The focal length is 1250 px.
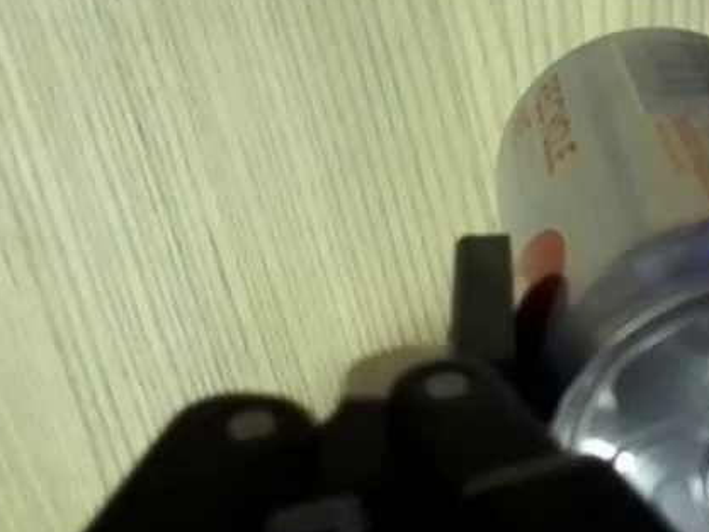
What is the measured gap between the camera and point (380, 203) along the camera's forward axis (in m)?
0.399

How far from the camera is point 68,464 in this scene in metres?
0.449

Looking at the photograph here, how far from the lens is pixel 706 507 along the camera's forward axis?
143mm

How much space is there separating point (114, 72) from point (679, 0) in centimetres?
17.3

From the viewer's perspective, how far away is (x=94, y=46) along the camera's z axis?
386mm

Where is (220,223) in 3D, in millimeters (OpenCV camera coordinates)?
(-42, -14, 407)

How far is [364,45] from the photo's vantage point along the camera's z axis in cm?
37.8

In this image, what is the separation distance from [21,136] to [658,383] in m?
0.299

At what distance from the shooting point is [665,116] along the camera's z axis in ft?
0.575

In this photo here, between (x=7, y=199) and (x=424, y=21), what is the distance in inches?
5.69

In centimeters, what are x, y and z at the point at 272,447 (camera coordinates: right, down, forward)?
(-0.7, 1.6, 11.6)

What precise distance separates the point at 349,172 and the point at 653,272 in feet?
0.846

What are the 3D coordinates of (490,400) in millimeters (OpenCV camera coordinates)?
(13, 13, 122)

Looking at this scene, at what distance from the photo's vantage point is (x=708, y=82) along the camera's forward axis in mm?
185

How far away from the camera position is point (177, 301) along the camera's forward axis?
41.9cm

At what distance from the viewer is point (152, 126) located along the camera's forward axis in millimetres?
395

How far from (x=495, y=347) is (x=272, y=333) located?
290mm
